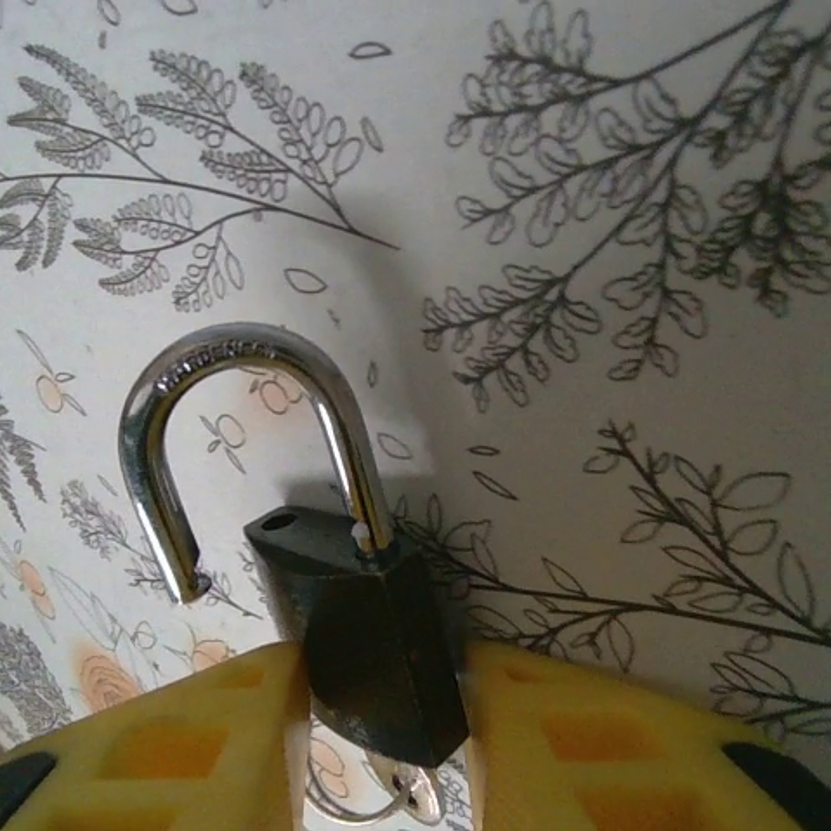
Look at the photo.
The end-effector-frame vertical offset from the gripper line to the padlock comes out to 1.9 centimeters up.
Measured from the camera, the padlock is 8.1 centimeters away.
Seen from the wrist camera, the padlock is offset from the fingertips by 0.5 centimeters left.
